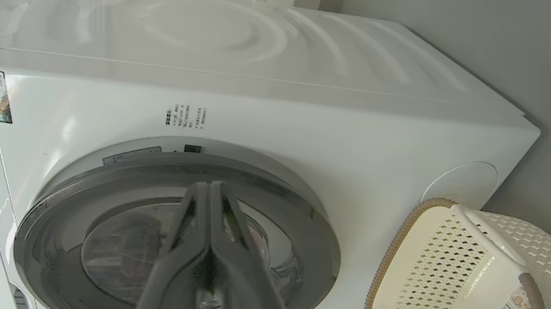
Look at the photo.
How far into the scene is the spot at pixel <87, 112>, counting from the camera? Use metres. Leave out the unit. 0.379
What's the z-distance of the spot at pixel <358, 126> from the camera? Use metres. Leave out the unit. 0.452
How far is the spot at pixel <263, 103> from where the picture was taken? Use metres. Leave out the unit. 0.412
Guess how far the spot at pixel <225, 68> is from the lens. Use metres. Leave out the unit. 0.444
